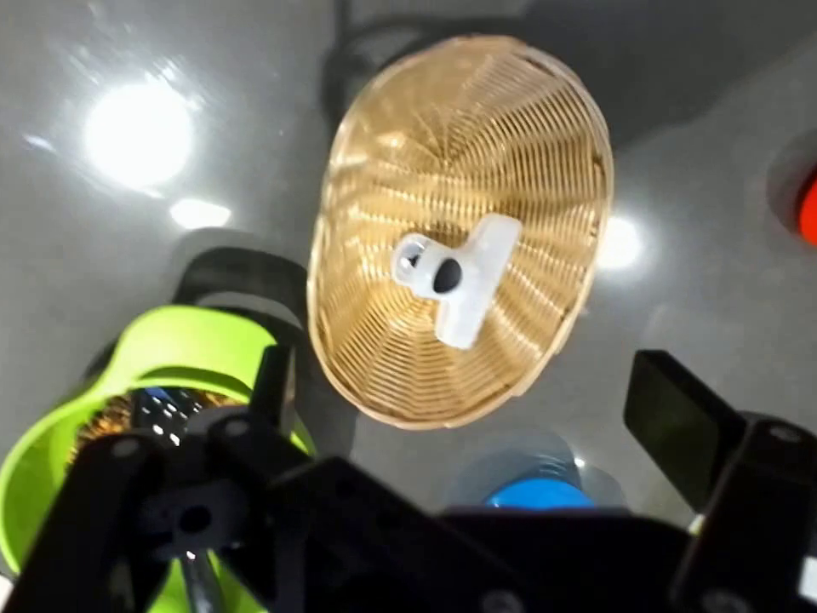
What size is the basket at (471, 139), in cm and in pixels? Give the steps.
Real size ~ 22.4 cm
Opposite edges: (416, 428), (501, 37)
Apparent size = sqrt((501 - 416)**2 + (428 - 37)**2) = 400 px
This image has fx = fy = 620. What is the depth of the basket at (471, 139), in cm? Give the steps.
Depth = focal length * real size / apparent size = 620 * 22.4 / 400 = 34.7 cm
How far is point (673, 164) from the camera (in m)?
0.388
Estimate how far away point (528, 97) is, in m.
0.324
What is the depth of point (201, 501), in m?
0.113
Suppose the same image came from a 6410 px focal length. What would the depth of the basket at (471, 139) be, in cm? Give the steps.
Depth = focal length * real size / apparent size = 6410 * 22.4 / 400 = 359.0 cm
